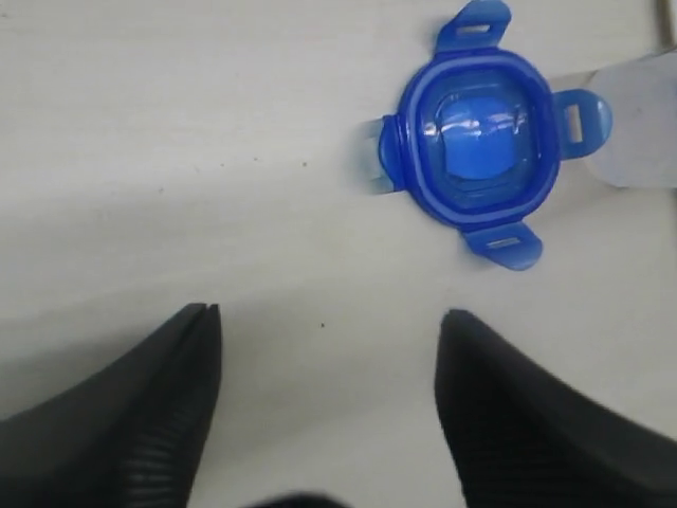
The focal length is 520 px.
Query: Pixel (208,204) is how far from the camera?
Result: ~21.1 centimeters
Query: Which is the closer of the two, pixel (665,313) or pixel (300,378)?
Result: pixel (300,378)
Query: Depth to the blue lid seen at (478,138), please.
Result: ~24.8 centimeters
